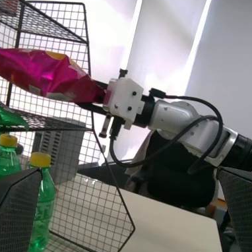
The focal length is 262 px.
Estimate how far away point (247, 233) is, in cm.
8.1
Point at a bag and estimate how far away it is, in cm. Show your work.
Pixel: (26, 67)
Edges: (15, 85), (23, 49)
Apparent span = √((23 - 15)² + (85 - 49)²) = 37 px
Physical span ≈ 3.9 cm
Depth = focal length × physical span / apparent span = 262 × 3.9 / 37 = 27.6 cm
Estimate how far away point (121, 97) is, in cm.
33.8
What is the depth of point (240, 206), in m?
0.09
